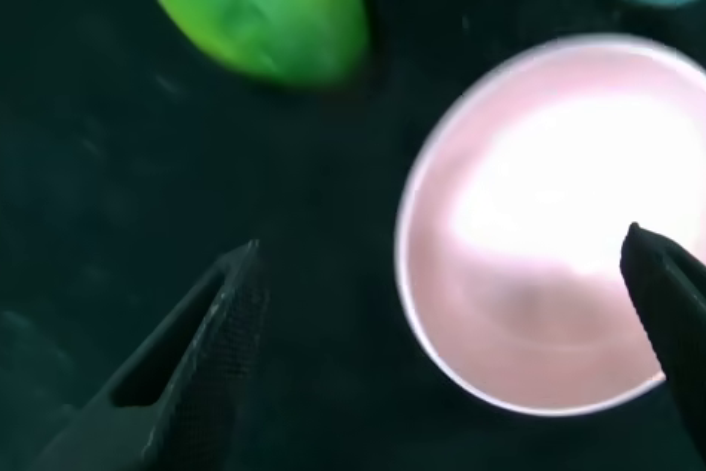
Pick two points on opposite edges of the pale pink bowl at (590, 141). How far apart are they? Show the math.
Physical size ≈ 14.8 cm
Edge pixels: (448, 375), (700, 69)
Apparent size = √((700 − 448)² + (375 − 69)²) = 396 px
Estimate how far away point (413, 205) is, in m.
0.17
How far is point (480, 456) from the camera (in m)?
0.30
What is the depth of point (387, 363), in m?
0.27
